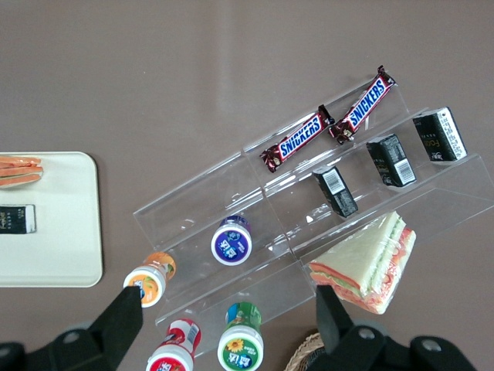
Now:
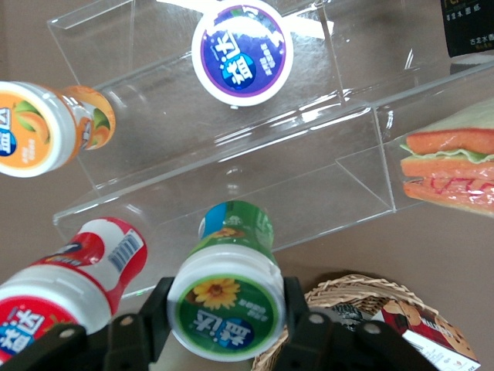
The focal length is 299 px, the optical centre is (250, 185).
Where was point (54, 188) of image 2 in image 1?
hidden
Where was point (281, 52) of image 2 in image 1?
[246, 243]
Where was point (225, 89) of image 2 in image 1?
[226, 260]
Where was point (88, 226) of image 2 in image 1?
[173, 324]
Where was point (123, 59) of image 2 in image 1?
[170, 222]
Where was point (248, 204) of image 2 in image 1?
[246, 303]
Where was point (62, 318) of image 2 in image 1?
[178, 364]
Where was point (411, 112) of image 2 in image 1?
[310, 251]
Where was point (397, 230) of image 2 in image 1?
hidden
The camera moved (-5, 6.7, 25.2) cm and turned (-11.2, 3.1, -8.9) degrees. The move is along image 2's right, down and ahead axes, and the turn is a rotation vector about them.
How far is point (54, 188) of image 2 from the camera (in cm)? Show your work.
Match in image 1: hidden, so can't triangulate
Depth by eye ≈ 35.7 cm
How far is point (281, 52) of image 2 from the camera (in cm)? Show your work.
Match in image 1: (246, 243)
Lens distortion: small
With the camera's turn undone = (246, 243) rotated by (11.2, -3.1, 8.9) degrees = (226, 182)
Shift in y = 182 − 52 = 130 px
Pixels from centre = 182 − 185 = -3 px
Depth = (focal length × move down − pixels from centre × move ahead) ÷ shift = (299 × 6.7 − (-3) × 25.2) ÷ 130 = (2003.3 − (-75.6)) ÷ 130 = 2078.9 ÷ 130 = 16.0 cm
